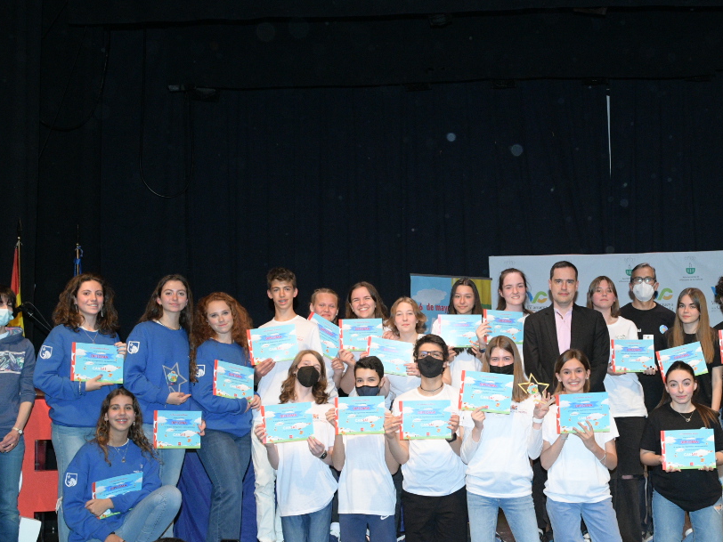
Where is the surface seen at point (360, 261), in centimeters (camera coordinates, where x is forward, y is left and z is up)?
(926, 0, 9)

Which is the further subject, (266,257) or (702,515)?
(266,257)

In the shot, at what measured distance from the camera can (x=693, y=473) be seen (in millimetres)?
5042

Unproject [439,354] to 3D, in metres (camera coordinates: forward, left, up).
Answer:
(5.16, -0.41, -0.45)

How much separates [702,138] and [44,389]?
6.18m

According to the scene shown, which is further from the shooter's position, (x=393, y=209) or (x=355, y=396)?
(x=393, y=209)

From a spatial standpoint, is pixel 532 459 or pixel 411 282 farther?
pixel 411 282

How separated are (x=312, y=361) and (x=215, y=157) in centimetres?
439

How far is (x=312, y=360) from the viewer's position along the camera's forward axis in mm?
5576

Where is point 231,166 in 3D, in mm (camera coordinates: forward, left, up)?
(9514, 1199, 964)

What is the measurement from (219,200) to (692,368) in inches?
215

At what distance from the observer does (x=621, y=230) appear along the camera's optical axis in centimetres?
886

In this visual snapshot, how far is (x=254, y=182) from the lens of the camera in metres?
9.47

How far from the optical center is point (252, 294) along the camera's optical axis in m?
9.38

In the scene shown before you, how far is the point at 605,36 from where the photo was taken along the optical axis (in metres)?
7.72

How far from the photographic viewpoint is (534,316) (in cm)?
580

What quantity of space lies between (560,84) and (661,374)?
420 cm

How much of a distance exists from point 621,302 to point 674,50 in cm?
218

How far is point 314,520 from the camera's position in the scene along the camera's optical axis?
551 centimetres

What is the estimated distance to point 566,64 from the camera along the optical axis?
25.6ft

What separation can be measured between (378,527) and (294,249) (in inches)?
174
